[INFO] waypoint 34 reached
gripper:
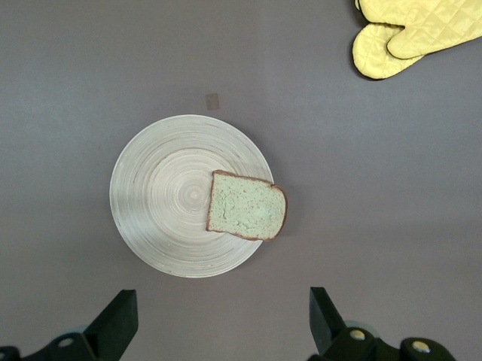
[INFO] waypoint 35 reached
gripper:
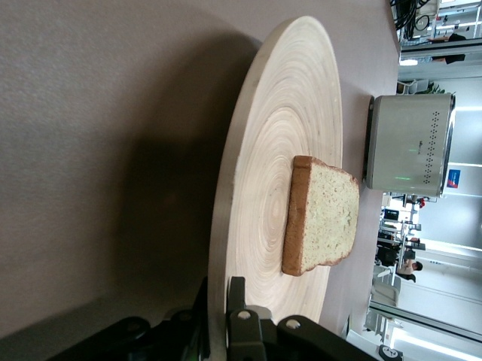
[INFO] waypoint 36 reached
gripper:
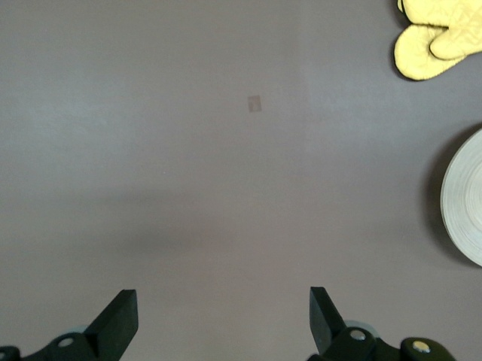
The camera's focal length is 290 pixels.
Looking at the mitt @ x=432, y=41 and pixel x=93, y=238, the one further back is pixel x=93, y=238.
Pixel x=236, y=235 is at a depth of 58.5 cm.
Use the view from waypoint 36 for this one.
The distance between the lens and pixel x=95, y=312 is 61.8 cm.
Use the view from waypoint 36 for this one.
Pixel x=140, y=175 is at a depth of 57.6 cm.
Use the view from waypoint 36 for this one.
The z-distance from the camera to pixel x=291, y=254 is 58.7 cm.
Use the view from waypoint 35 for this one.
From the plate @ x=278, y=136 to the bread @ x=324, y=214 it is 11.2 cm.
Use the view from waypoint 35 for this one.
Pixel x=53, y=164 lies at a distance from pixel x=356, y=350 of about 12.8 cm.
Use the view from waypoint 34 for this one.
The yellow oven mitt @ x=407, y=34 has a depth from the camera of 50.0 cm.
